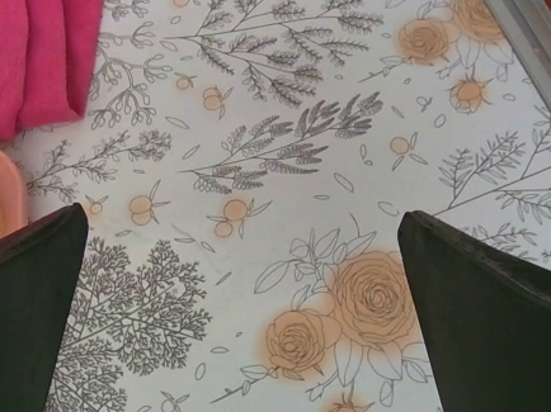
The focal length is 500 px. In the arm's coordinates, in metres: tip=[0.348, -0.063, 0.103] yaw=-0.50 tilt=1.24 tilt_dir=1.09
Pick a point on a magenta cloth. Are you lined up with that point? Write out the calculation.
Magenta cloth: at (4, 61)
Going straight down, the gripper lands at: (257, 270)
Error right in the picture ≈ -0.128 m
Error up in the picture ≈ 0.103 m
Picture right, in the arm's axes = (cos(yaw), sin(yaw)) = (cos(-0.50), sin(-0.50)) = (0.878, -0.479)
Picture up, in the arm's axes = (-sin(yaw), cos(yaw)) = (0.479, 0.878)
Move = error right × picture right + error up × picture up = -0.128 × (0.878, -0.479) + 0.103 × (0.479, 0.878) = (-0.063, 0.152) m
Goal = tip + move = (0.348, -0.063) + (-0.063, 0.152) = (0.285, 0.089) m
Length of the move = √((-0.063)² + 0.152²) = 0.165 m
Lined up (within 0.02 m)? 0.165 ≥ 0.02, so no
